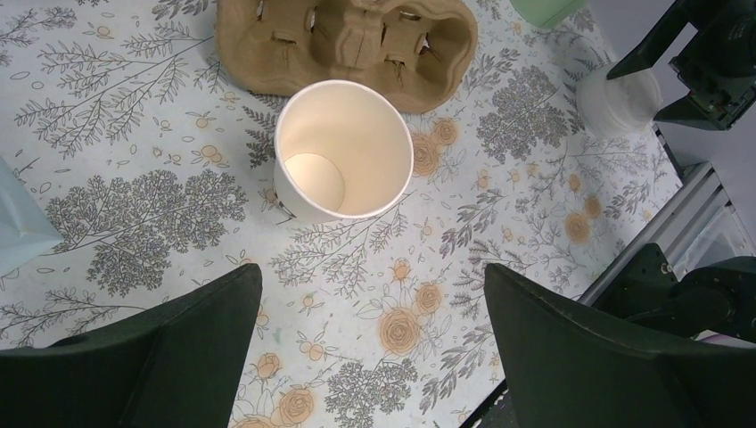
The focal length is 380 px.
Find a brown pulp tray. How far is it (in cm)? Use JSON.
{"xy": [395, 45], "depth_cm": 36.6}
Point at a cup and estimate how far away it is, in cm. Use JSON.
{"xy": [618, 102], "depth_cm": 45.3}
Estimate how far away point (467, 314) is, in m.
0.378
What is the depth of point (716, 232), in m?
0.567
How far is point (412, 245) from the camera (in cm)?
36.6
